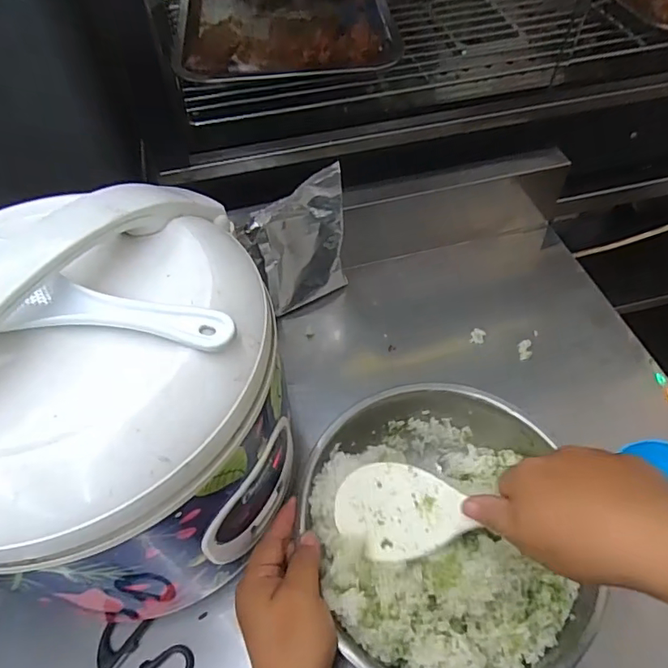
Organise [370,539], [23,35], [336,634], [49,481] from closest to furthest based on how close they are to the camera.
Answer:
[49,481], [336,634], [370,539], [23,35]

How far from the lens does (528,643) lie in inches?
13.38

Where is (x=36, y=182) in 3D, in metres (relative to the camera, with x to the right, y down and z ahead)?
(-0.324, -0.164, 0.563)

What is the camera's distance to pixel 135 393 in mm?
259

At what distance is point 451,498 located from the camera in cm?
34.9

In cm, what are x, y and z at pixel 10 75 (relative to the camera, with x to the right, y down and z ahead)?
(-31.1, -24.8, 49.8)

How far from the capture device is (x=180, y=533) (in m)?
0.293

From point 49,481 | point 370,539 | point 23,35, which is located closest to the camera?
point 49,481

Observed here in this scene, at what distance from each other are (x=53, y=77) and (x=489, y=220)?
521 mm

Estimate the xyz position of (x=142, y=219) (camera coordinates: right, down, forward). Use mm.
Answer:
(-117, -70, 315)

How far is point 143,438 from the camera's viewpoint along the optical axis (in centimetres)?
24.9

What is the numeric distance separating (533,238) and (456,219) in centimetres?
10.2

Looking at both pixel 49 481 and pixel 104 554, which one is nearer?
pixel 49 481

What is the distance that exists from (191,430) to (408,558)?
188 mm

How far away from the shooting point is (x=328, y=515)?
37.9cm

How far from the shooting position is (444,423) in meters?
0.463

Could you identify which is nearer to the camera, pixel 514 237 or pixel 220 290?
pixel 220 290

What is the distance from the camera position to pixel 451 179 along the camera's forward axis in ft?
2.245

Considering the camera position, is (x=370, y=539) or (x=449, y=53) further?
(x=449, y=53)

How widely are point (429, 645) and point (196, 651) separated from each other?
18.4 centimetres

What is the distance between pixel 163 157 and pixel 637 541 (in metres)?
0.512

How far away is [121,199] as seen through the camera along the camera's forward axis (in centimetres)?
31.5

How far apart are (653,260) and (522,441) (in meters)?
1.000
